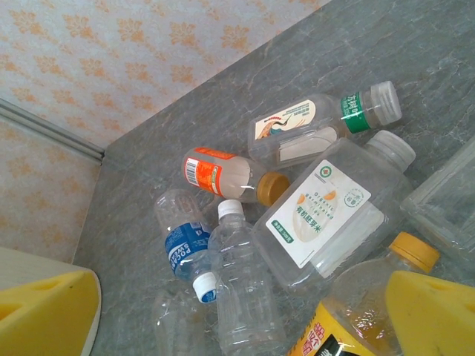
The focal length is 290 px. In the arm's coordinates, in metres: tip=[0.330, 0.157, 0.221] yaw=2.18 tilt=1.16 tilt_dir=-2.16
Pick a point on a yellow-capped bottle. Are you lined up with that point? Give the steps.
Yellow-capped bottle: pixel (378, 289)
Going straight down, the gripper lands at: (408, 327)
Gap right in the picture: about -0.002 m
Gap up in the picture: about 0.021 m
Picture right, in the arm's axes = (cos(yaw), sin(yaw)) = (cos(2.18), sin(2.18)) = (-0.572, 0.820)
Picture up, in the arm's axes = (-sin(yaw), cos(yaw)) = (-0.820, -0.572)
Move = gap right * picture right + gap up * picture up = -0.002 * (-0.572, 0.820) + 0.021 * (-0.820, -0.572) = (-0.016, -0.014) m
Target = tip + move = (0.330, 0.157) + (-0.016, -0.014) = (0.314, 0.143) m
Distance to move = sqrt((-0.016)^2 + (-0.014)^2) = 0.021 m
Lined up (within 0.02 m)? 0.021 >= 0.02, so no
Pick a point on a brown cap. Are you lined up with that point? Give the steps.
Brown cap: pixel (273, 189)
Going straight down, the gripper lands at: (408, 327)
Gap right in the picture: about -0.089 m
Gap up in the picture: about 0.139 m
Picture right, in the arm's axes = (cos(yaw), sin(yaw)) = (cos(2.18), sin(2.18)) = (-0.572, 0.820)
Picture up, in the arm's axes = (-sin(yaw), cos(yaw)) = (-0.820, -0.572)
Move = gap right * picture right + gap up * picture up = -0.089 * (-0.572, 0.820) + 0.139 * (-0.820, -0.572) = (-0.063, -0.152) m
Target = tip + move = (0.330, 0.157) + (-0.063, -0.152) = (0.267, 0.005) m
Distance to move = sqrt((-0.063)^2 + (-0.152)^2) = 0.165 m
Lined up (within 0.02 m)? 0.165 >= 0.02, so no
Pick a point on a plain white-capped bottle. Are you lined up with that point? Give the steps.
Plain white-capped bottle: pixel (241, 275)
Going straight down, the gripper lands at: (408, 327)
Gap right in the picture: about -0.126 m
Gap up in the picture: about 0.050 m
Picture right, in the arm's axes = (cos(yaw), sin(yaw)) = (cos(2.18), sin(2.18)) = (-0.572, 0.820)
Picture up, in the arm's axes = (-sin(yaw), cos(yaw)) = (-0.820, -0.572)
Move = gap right * picture right + gap up * picture up = -0.126 * (-0.572, 0.820) + 0.050 * (-0.820, -0.572) = (0.031, -0.132) m
Target = tip + move = (0.330, 0.157) + (0.031, -0.132) = (0.361, 0.025) m
Distance to move = sqrt(0.031^2 + (-0.132)^2) = 0.136 m
Lined up (within 0.02 m)? 0.136 >= 0.02, so no
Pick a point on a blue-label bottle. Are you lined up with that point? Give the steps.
Blue-label bottle: pixel (182, 245)
Going straight down, the gripper lands at: (408, 327)
Gap right in the picture: about -0.205 m
Gap up in the picture: about 0.094 m
Picture right, in the arm's axes = (cos(yaw), sin(yaw)) = (cos(2.18), sin(2.18)) = (-0.572, 0.820)
Picture up, in the arm's axes = (-sin(yaw), cos(yaw)) = (-0.820, -0.572)
Move = gap right * picture right + gap up * picture up = -0.205 * (-0.572, 0.820) + 0.094 * (-0.820, -0.572) = (0.040, -0.222) m
Target = tip + move = (0.330, 0.157) + (0.040, -0.222) = (0.370, -0.065) m
Distance to move = sqrt(0.040^2 + (-0.222)^2) = 0.226 m
Lined up (within 0.02 m)? 0.226 >= 0.02, so no
